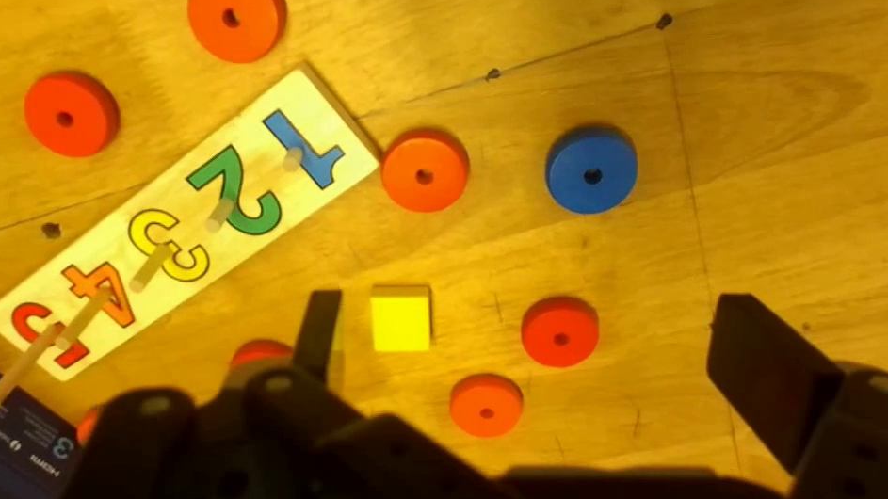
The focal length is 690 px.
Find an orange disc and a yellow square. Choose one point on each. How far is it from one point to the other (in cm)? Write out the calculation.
Orange disc: at (486, 406), depth ≈ 35.7 cm
Yellow square: at (400, 320), depth ≈ 33.3 cm
Gap across the image ≈ 6.5 cm
Depth gap = 35.7 - 33.3 = 2.4 cm
Total distance = √(gap across the image² + depth gap²) = √(6.5² + 2.4²) = 6.9 cm
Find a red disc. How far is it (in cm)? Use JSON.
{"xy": [560, 331], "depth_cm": 33.1}
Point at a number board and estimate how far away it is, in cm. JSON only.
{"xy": [181, 222], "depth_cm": 31.3}
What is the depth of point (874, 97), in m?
0.275
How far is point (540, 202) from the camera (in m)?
0.309
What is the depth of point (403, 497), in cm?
8.3
